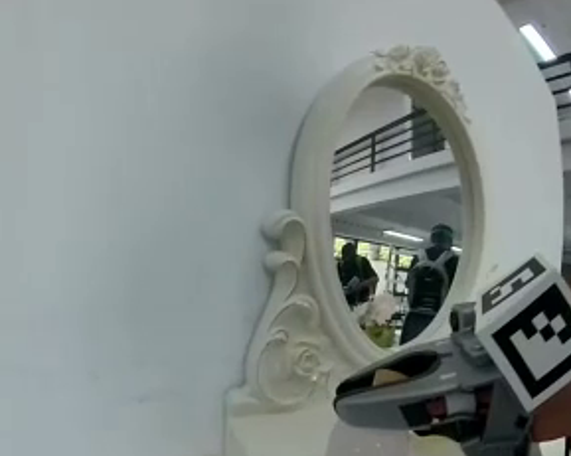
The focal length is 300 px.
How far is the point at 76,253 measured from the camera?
0.368m

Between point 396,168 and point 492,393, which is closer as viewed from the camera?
point 492,393

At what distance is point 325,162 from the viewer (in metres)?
0.505

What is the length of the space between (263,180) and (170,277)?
0.214 metres

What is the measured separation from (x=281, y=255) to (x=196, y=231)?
134mm

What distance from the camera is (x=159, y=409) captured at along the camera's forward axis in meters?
0.378

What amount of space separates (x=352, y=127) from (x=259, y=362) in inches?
17.95

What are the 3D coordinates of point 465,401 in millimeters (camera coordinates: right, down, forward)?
(132, 112, 171)

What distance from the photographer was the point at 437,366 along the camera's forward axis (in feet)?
0.670

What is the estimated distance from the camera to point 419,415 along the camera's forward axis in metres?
0.178

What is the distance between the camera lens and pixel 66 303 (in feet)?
1.149

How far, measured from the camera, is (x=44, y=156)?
0.366 meters

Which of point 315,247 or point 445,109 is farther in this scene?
point 445,109

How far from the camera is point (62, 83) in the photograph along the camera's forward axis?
38.8cm

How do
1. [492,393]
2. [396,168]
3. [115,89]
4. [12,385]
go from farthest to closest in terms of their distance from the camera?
[396,168] → [115,89] → [12,385] → [492,393]

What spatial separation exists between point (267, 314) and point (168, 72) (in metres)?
0.416

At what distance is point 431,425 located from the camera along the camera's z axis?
0.176 metres

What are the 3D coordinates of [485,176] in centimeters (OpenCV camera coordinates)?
(50.1, -15.6, 73.1)

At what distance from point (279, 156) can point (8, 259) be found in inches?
17.39

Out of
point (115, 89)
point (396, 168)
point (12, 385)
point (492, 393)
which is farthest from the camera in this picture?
point (396, 168)

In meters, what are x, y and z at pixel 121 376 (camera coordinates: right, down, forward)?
(-0.247, 0.208, 0.364)

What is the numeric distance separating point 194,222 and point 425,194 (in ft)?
1.754

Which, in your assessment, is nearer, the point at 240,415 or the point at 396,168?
the point at 240,415
